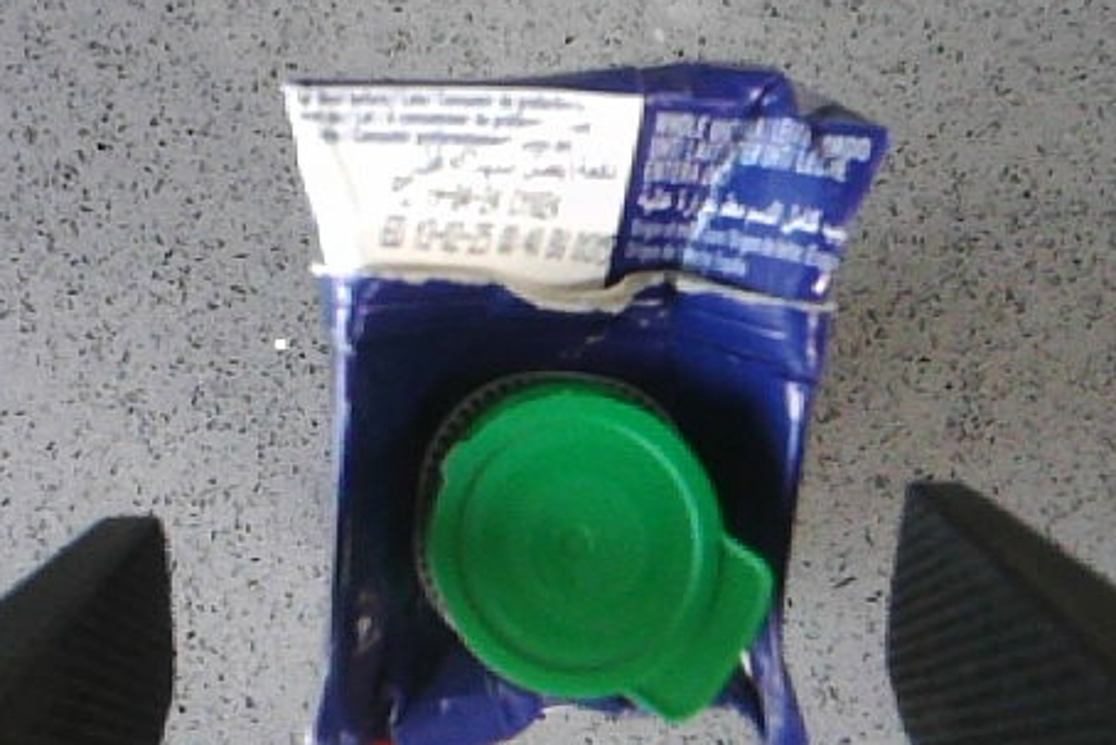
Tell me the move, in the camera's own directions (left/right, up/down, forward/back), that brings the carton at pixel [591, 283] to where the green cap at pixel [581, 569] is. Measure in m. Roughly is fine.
left by 0.00, down by 0.03, back by 0.01
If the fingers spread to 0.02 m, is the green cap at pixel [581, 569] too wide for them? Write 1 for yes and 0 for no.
1
